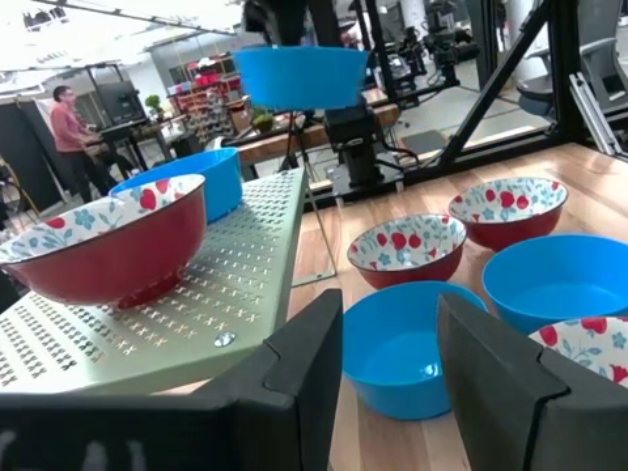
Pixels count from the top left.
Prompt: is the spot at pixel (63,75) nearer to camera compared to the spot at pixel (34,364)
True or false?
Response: false

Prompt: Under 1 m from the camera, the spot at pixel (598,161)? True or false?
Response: true

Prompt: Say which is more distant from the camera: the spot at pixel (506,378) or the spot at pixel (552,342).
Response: the spot at pixel (552,342)

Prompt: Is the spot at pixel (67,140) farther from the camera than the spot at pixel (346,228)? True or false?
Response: true

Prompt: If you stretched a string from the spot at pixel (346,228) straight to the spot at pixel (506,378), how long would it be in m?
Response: 0.599 m

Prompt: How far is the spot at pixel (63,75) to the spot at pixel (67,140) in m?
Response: 0.650 m

